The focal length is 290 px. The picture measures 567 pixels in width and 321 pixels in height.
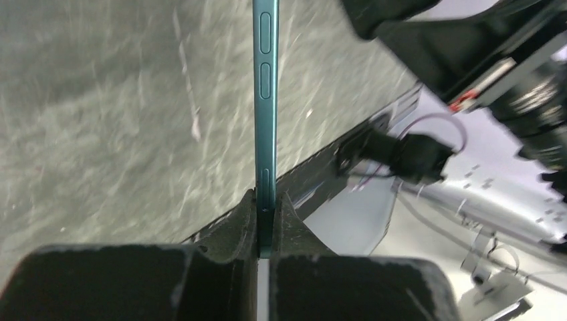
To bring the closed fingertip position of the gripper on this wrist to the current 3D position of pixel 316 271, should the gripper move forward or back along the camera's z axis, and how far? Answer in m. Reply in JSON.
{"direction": "back", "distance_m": 0.117}

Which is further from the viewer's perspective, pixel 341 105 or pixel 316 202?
pixel 316 202

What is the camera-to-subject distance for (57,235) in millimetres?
208

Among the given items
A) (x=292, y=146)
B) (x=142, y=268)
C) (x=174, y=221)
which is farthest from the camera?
(x=292, y=146)

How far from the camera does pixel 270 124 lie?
0.100 metres

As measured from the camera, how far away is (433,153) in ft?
1.538

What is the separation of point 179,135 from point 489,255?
35.18 inches

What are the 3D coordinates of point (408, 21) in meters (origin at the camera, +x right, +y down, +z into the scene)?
(0.101, -0.113, 0.230)

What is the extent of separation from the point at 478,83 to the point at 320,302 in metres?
0.252

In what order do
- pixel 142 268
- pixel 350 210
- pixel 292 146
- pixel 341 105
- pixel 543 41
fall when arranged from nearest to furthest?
1. pixel 142 268
2. pixel 543 41
3. pixel 292 146
4. pixel 341 105
5. pixel 350 210

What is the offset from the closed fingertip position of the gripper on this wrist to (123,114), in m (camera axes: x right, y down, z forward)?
(-0.112, -0.053, 0.064)

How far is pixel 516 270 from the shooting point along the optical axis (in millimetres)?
764

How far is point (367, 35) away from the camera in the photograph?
23.9 centimetres

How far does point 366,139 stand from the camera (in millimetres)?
548

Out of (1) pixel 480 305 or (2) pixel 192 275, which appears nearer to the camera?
(2) pixel 192 275

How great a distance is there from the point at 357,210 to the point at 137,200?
55.2 centimetres

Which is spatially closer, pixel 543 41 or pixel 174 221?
pixel 543 41

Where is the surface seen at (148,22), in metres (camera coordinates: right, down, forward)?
(-0.096, -0.100, 0.204)

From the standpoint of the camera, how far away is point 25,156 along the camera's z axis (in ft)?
0.583

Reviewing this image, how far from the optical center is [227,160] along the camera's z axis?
31.3cm

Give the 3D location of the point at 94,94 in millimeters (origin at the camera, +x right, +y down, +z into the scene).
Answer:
(-128, -46, 194)

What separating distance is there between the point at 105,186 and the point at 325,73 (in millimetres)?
298

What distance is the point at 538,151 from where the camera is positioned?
0.249 metres

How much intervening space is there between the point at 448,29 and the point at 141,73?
0.238 m

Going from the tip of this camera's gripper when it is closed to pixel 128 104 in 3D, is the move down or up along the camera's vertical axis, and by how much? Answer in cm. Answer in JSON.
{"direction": "up", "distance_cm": 6.0}

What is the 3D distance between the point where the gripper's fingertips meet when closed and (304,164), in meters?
0.290

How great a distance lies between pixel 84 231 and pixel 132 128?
0.088 meters
